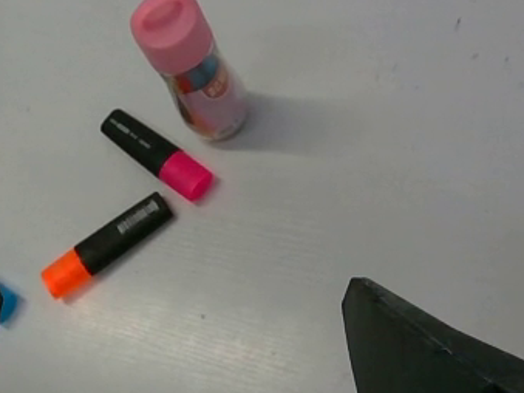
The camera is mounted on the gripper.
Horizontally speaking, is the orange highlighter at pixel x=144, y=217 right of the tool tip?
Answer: No
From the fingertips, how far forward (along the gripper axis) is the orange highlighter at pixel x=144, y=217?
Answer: 19.3 centimeters
